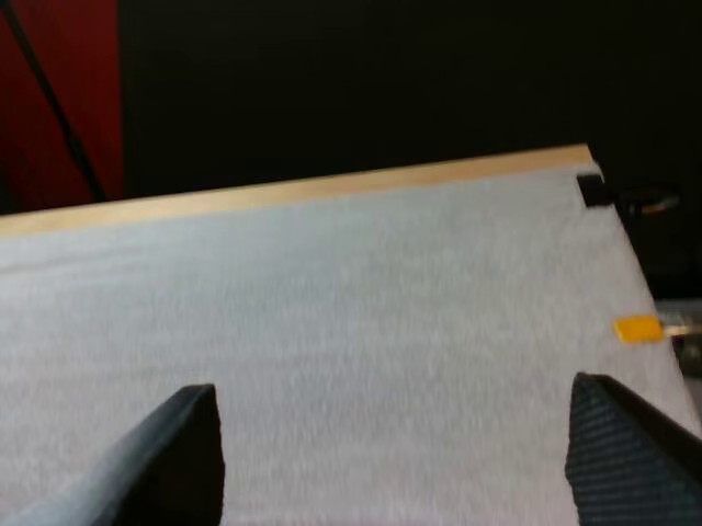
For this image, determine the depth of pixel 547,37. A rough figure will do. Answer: It's roughly 118 cm from the lens.
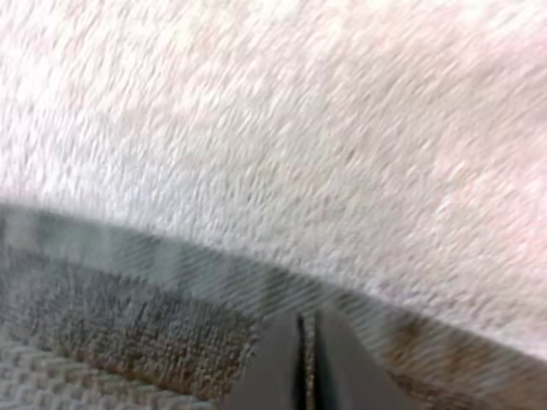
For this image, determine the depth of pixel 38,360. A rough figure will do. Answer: It's roughly 17 cm from the lens.
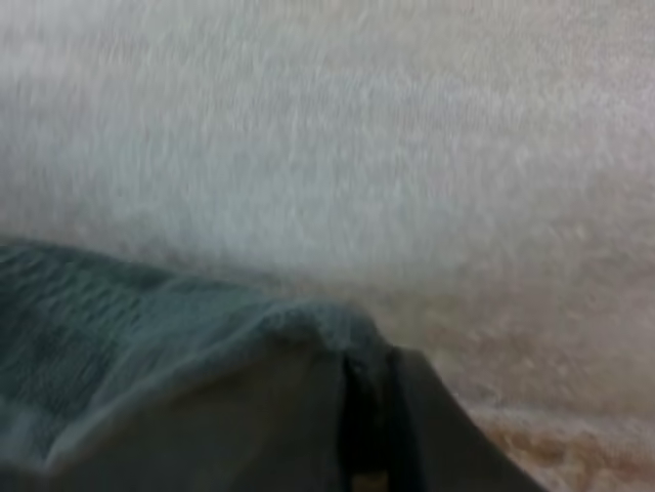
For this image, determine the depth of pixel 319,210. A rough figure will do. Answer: It's roughly 37 cm from the lens.
